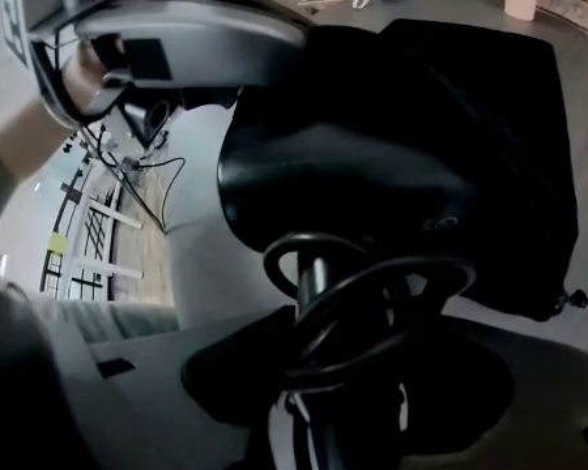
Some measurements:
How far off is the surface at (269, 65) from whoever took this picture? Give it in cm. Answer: 5.6
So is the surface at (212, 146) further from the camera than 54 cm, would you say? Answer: No.
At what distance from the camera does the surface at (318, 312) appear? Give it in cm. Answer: 7.6
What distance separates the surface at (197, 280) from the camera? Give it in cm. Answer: 22.4
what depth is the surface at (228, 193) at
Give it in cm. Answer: 8.4
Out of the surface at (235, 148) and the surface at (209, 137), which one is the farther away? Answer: surface at (209, 137)
